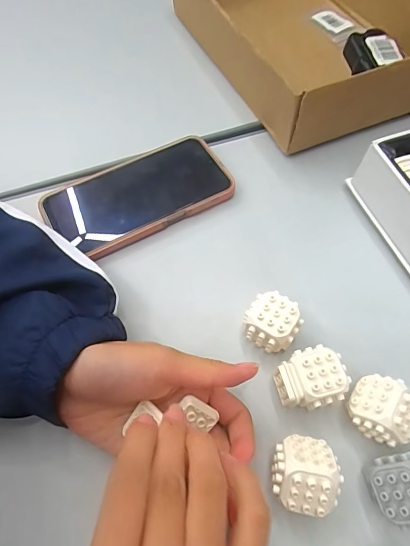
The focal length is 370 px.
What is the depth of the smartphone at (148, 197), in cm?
33.7
